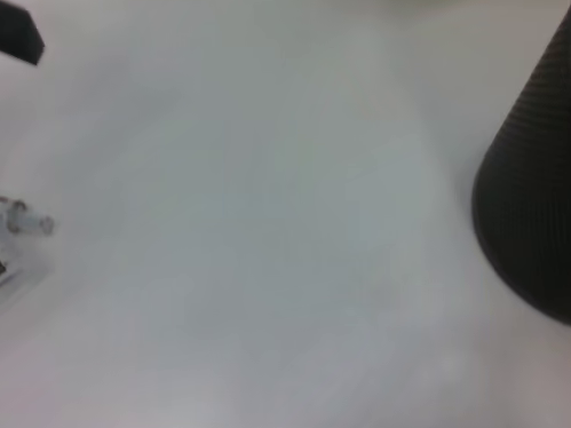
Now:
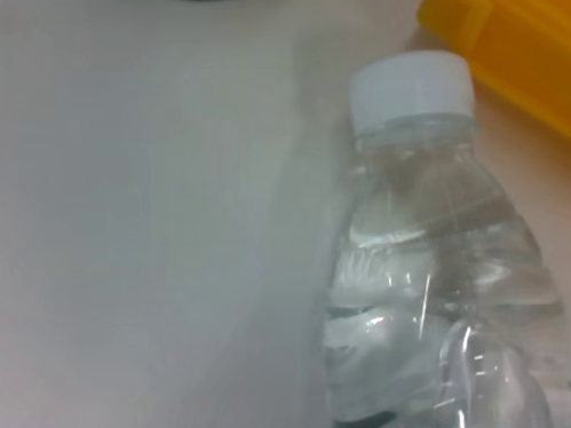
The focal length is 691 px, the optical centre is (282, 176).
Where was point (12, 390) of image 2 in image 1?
out of view
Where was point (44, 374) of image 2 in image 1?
out of view
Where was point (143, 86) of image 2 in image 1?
[508, 410]
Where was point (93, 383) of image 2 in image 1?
out of view
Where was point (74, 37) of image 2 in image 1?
[446, 340]
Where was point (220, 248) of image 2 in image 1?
out of view
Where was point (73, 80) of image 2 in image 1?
[440, 385]
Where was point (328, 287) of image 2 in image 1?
out of view
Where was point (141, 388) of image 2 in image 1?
out of view
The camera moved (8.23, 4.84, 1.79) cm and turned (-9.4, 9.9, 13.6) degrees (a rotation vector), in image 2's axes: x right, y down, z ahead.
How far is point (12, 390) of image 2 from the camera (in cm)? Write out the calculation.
In image 1: out of view, so can't triangulate
Depth by eye ≈ 18.9 cm
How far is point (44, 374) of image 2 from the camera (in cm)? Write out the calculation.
In image 1: out of view, so can't triangulate
Depth by eye ≈ 19.0 cm
